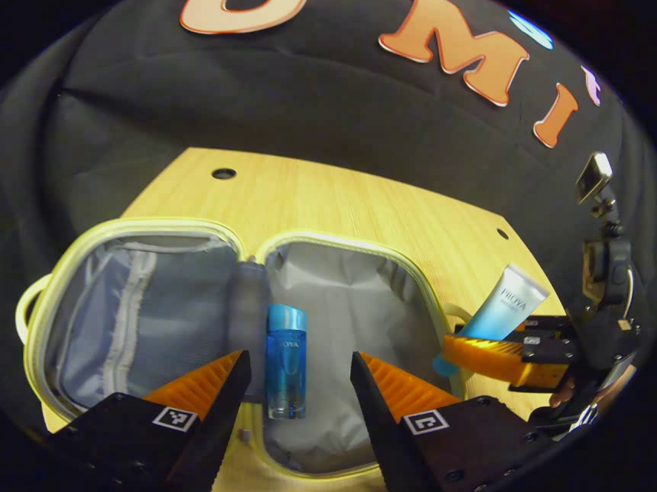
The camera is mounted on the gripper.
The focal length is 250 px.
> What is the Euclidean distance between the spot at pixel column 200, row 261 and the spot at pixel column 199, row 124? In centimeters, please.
About 43.6 cm.
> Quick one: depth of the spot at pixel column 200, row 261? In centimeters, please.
Somewhere near 26.6 cm.
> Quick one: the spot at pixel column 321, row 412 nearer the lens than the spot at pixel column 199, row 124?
Yes.
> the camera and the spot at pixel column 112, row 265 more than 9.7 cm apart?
Yes.
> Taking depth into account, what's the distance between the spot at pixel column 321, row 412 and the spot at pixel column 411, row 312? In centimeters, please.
approx 19.5 cm
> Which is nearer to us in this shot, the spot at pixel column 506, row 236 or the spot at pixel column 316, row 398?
The spot at pixel column 316, row 398, by the look of it.
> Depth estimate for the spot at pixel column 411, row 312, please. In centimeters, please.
32.4 cm, roughly.
